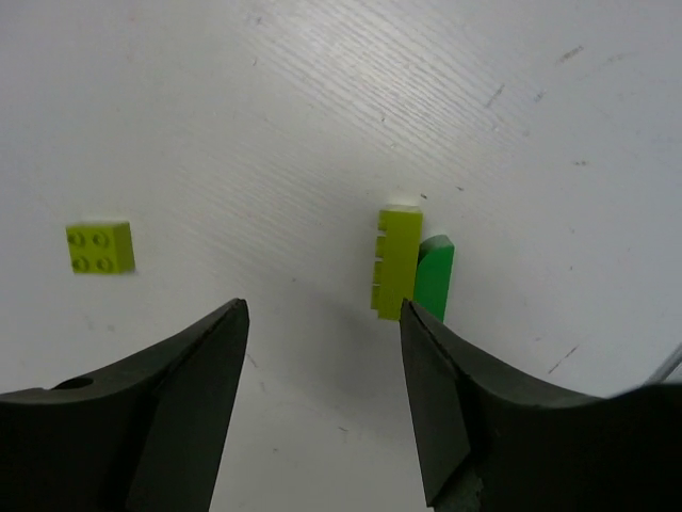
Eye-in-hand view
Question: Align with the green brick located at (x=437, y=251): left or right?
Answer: Right, judging by the image.

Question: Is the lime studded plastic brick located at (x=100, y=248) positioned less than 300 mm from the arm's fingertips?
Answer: Yes

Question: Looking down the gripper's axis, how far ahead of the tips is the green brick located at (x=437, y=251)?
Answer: The green brick located at (x=437, y=251): 0.070 m.

